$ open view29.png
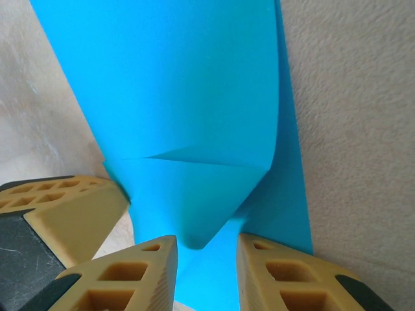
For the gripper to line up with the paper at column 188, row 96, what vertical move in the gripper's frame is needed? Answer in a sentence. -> The vertical component of the paper at column 188, row 96's offset from the gripper axis, in the wrist image, is 2.1 inches up.
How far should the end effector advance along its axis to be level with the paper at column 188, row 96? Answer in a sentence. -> In the gripper's forward direction, the gap from the tips to the paper at column 188, row 96 measures 0.3 inches.
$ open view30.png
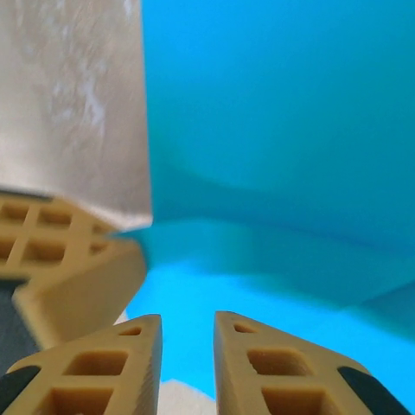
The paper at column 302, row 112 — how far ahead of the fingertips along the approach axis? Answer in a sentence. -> Measured along the approach axis, the fingertips are short of the paper at column 302, row 112 by 0.8 inches.
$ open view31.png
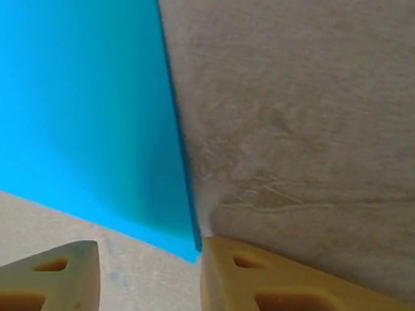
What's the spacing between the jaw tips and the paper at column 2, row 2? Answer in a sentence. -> The distance separating the paper at column 2, row 2 from the fingertips is 2.3 inches.
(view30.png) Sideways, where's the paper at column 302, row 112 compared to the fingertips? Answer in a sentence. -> The off-center distance of the paper at column 302, row 112 from the gripper centerline is 1.1 inches right.
